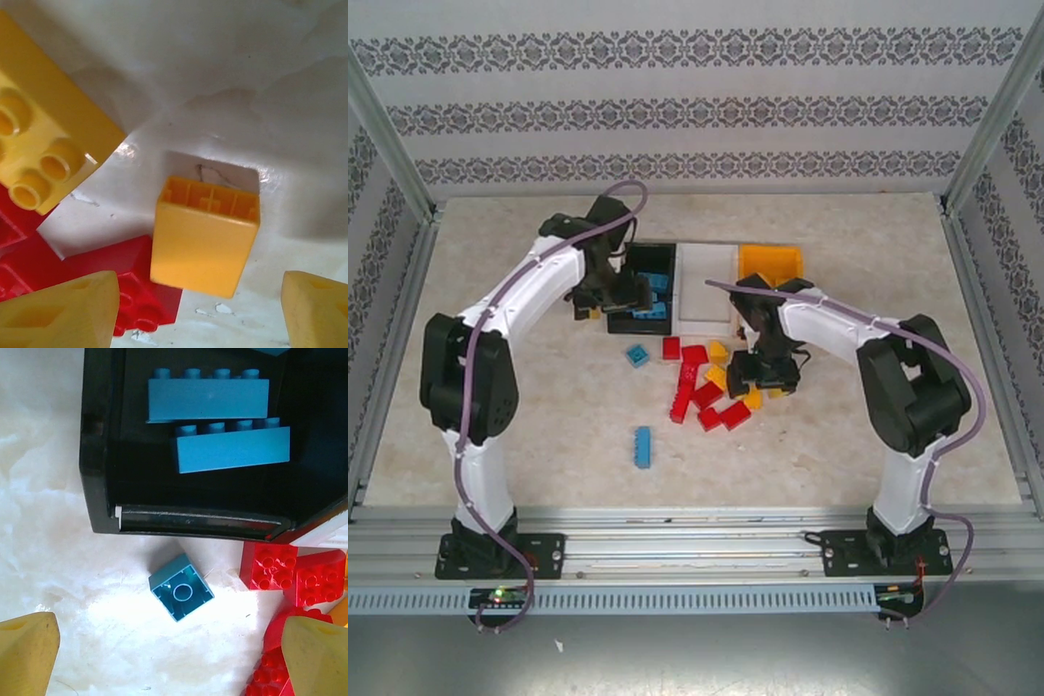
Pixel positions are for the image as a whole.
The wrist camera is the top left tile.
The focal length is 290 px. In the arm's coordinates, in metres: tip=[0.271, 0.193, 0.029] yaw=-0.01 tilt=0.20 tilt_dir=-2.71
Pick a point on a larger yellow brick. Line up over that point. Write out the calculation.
Larger yellow brick: pixel (32, 137)
Spot straight below the gripper: (203, 272)
Offset right in the image ≈ -0.044 m
Offset up in the image ≈ 0.049 m
Image right, in the arm's axes = (cos(yaw), sin(yaw)) = (cos(-0.01), sin(-0.01)) = (1.000, -0.010)
Image up, in the arm's axes = (-sin(yaw), cos(yaw)) = (0.010, 1.000)
Move = offset right · image right + offset up · image up = -0.044 · (1.000, -0.010) + 0.049 · (0.010, 1.000) = (-0.044, 0.049) m
Target = tip + move = (0.271, 0.193) + (-0.044, 0.049) = (0.227, 0.242) m
Distance to move = √((-0.044)² + 0.049²) = 0.066 m
Lined up already (within 0.02 m)? 0.066 ≥ 0.02, so no
